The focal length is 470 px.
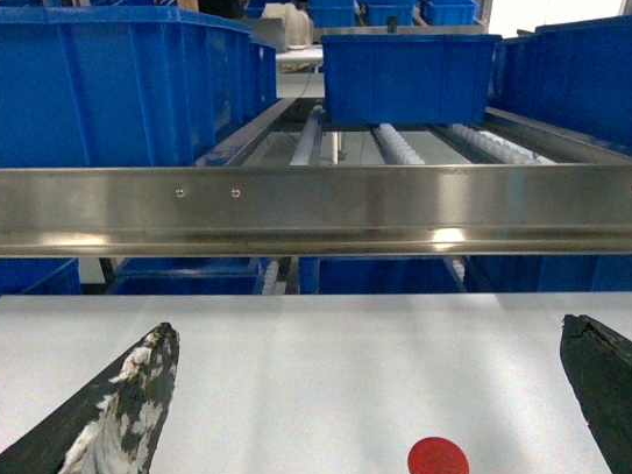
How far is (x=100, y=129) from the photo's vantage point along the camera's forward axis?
1.497 ft

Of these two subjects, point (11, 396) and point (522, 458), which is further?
point (11, 396)

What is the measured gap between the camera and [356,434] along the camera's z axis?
1.293ft

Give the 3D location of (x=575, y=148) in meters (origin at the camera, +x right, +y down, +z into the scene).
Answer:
(0.335, -0.115, 0.594)

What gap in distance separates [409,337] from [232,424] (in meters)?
0.200

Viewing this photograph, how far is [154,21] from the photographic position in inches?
16.29

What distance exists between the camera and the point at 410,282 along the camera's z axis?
1.166 metres

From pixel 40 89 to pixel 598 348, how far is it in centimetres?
49.6

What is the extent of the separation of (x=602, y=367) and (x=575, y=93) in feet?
2.516

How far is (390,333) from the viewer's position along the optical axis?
503mm

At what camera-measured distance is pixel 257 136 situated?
2.224 feet

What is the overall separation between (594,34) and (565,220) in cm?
36.2

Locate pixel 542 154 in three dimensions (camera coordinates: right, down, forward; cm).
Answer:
(34.2, -12.5, 69.5)

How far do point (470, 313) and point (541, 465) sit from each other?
0.614ft

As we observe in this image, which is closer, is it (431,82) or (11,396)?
(11,396)

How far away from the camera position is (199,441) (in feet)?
1.283

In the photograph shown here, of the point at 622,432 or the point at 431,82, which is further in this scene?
the point at 431,82

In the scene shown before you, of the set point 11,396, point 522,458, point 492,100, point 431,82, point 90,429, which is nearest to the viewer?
point 90,429

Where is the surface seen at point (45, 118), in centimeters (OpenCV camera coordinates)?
(-25.6, -11.3, 45.4)

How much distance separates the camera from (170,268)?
112.0 centimetres

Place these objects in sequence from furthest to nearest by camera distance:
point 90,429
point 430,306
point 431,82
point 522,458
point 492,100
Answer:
point 492,100 → point 431,82 → point 430,306 → point 522,458 → point 90,429

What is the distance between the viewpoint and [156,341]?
90mm

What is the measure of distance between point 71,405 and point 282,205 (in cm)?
40.5
